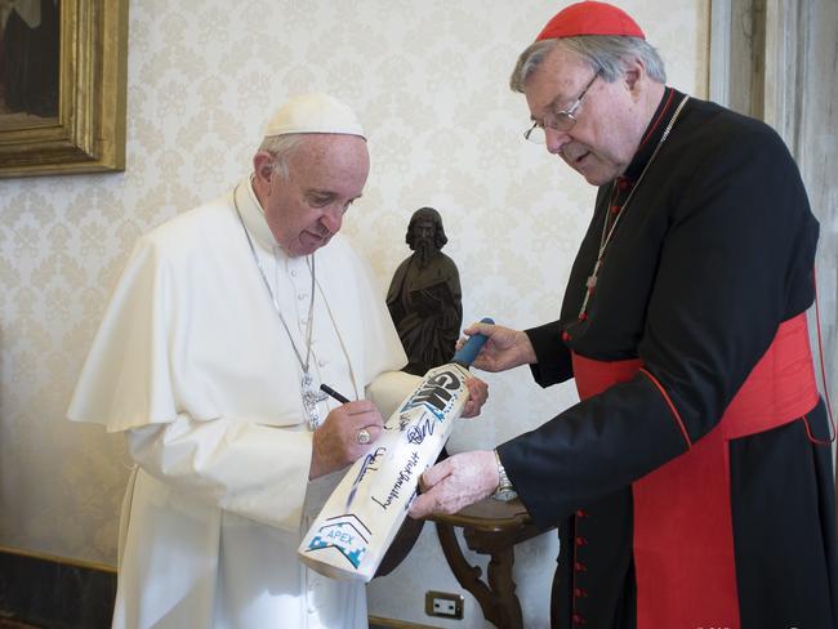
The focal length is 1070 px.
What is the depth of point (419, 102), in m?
2.656
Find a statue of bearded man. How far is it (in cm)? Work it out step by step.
Location: (426, 295)
Edge pixels: (426, 208), (427, 370)
Size in pixels = √((427 - 426)² + (370 - 208)²) = 162 px
Physical size ≈ 36.0 cm
Distance from the camera = focal length · physical size / size in pixels = 1070 · 36.0 / 162 = 237.8 cm
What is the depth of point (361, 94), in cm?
271.6
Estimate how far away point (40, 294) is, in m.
3.154
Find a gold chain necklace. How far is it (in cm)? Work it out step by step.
Location: (623, 206)
Edge pixels: (579, 317), (685, 96)
Size in pixels = √((685 - 579)² + (317 - 96)²) = 245 px
Physical size ≈ 38.4 cm
Distance from the camera = focal length · physical size / size in pixels = 1070 · 38.4 / 245 = 167.7 cm
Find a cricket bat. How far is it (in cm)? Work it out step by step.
Location: (388, 476)
Edge pixels: (324, 574), (489, 319)
Size in pixels = √((489 - 324)² + (574 - 319)²) = 304 px
Physical size ≈ 40.9 cm
Distance from the camera = focal length · physical size / size in pixels = 1070 · 40.9 / 304 = 144.0 cm
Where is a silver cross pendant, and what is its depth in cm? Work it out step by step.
Location: (311, 401)
Edge pixels: (307, 371), (315, 429)
Size in pixels = √((315 - 307)² + (429 - 371)²) = 59 px
Physical size ≈ 10.4 cm
Distance from the camera = focal length · physical size / size in pixels = 1070 · 10.4 / 59 = 188.6 cm
